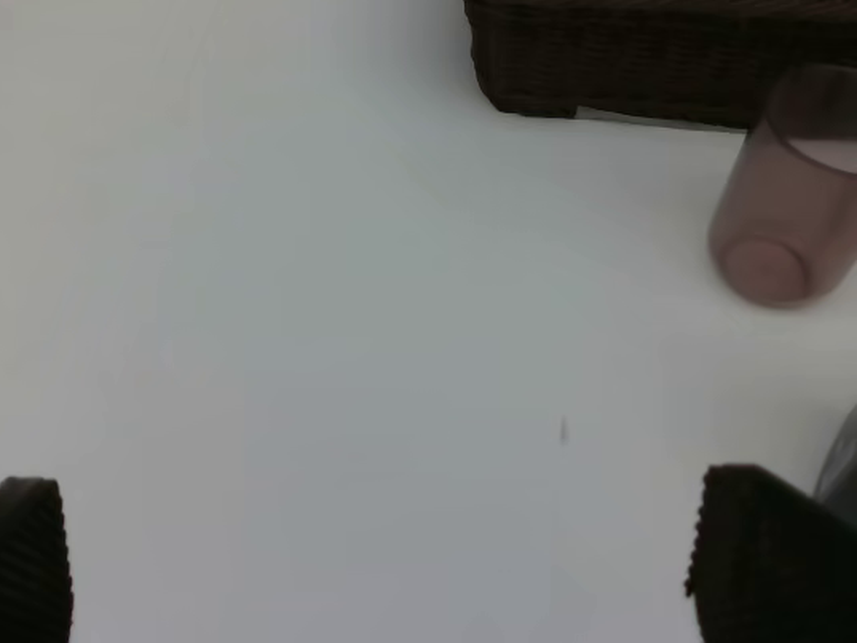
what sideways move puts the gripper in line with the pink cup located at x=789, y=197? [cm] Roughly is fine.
18 cm to the right or so.
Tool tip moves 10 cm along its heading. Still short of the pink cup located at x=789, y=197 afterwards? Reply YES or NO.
YES
